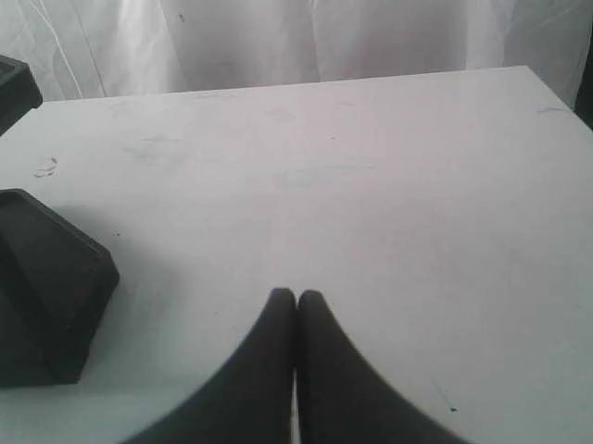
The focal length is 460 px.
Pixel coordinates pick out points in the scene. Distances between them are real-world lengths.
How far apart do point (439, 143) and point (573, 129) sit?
132mm

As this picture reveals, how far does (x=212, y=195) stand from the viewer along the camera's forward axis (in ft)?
1.547

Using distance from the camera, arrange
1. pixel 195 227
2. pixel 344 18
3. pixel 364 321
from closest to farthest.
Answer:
pixel 364 321
pixel 195 227
pixel 344 18

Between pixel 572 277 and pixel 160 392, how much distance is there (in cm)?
28.4

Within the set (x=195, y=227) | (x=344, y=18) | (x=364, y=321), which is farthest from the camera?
(x=344, y=18)

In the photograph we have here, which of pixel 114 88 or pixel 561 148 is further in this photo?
pixel 114 88

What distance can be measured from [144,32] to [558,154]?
0.613 meters

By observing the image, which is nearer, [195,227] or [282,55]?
[195,227]

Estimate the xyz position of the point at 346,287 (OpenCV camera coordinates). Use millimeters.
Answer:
(38, 63, 339)

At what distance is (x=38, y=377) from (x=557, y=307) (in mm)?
339

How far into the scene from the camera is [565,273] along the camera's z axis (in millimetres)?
319

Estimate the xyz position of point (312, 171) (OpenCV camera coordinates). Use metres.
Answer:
(0.018, -0.032, 0.481)

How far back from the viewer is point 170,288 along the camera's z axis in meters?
0.366

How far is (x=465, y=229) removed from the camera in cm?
37.1

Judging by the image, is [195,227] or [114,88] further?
[114,88]

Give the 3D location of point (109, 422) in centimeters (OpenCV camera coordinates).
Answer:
(-11.2, 13.3, 27.9)

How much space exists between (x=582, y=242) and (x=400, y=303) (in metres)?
0.146

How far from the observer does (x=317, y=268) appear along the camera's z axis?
360mm

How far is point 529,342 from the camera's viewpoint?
279 mm

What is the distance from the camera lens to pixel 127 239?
0.431 meters

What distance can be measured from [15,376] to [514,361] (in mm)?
313

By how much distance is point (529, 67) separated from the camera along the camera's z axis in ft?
2.242

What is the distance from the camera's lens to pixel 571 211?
0.370 m
